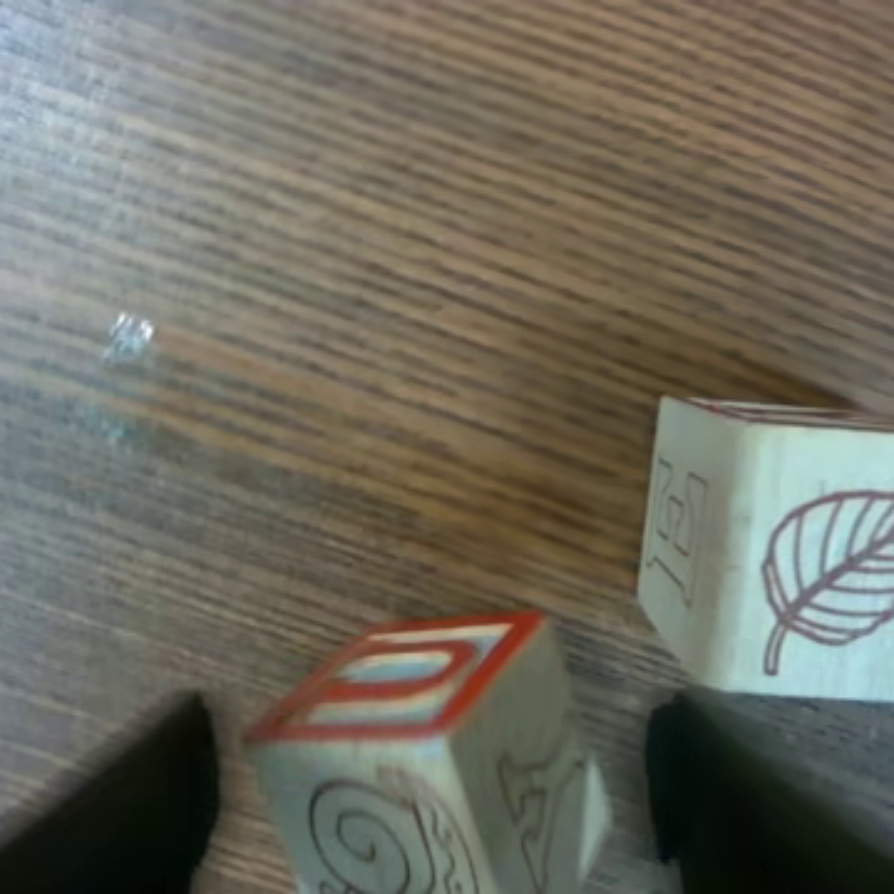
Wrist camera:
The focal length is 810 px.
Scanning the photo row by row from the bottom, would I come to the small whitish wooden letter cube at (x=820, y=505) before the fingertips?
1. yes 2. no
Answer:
2.
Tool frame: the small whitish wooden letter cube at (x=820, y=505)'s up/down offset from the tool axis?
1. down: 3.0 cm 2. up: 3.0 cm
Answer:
2.
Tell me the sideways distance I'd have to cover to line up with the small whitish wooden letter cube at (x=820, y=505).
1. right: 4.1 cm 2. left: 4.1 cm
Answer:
1.
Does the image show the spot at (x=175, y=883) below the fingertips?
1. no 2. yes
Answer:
2.
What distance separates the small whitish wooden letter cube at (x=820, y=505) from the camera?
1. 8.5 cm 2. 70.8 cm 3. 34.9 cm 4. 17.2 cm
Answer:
1.
